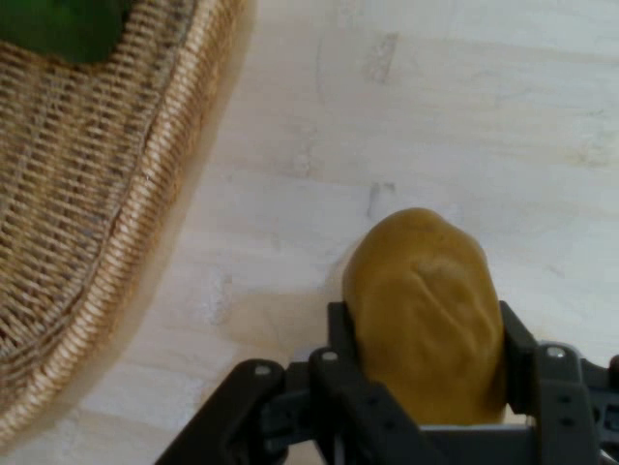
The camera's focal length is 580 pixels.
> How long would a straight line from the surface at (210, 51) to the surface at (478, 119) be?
The surface at (478, 119) lies at a distance from the surface at (210, 51) of about 4.8 in.
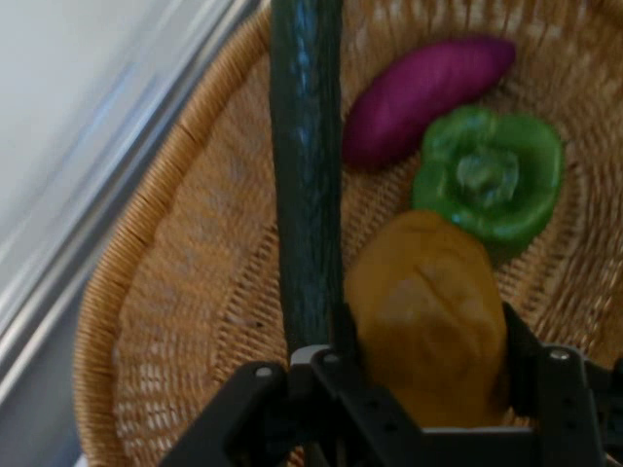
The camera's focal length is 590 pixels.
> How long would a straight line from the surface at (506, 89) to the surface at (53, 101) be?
The surface at (53, 101) lies at a distance from the surface at (506, 89) of about 14.2 in.
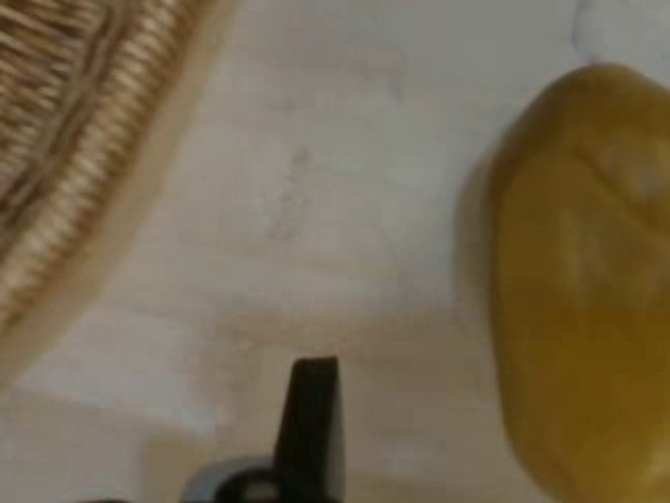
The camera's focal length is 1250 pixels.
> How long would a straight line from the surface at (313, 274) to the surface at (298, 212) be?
The surface at (298, 212) lies at a distance from the surface at (313, 274) of about 0.6 in.
